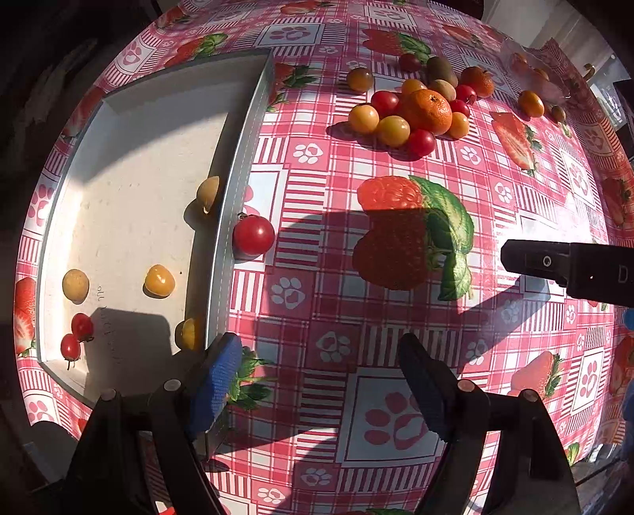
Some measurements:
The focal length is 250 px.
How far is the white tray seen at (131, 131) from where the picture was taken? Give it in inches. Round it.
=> 7 inches
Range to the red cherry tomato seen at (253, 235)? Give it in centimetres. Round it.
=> 13 centimetres
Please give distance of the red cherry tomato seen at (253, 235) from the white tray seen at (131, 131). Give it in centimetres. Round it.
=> 20 centimetres
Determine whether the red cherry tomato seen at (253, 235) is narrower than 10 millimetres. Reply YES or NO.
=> NO
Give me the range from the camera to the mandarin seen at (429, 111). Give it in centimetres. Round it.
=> 13 centimetres
